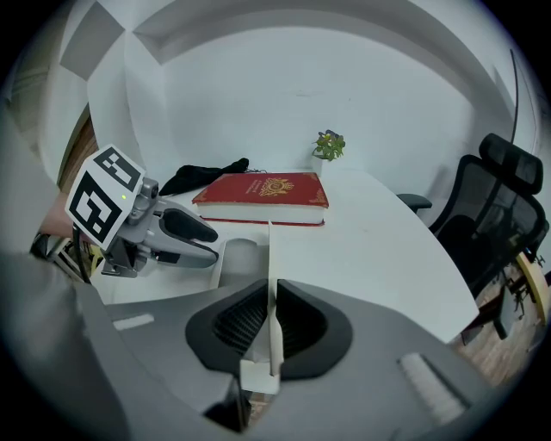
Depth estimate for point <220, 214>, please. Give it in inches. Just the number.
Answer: 10.2
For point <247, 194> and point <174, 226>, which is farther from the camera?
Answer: point <247, 194>
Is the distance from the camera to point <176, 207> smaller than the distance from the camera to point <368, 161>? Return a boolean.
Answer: True
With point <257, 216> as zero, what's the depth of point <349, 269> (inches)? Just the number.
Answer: -3.2
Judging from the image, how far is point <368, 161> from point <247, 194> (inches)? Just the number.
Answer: 21.1
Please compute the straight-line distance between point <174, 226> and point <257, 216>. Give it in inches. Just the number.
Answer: 5.7
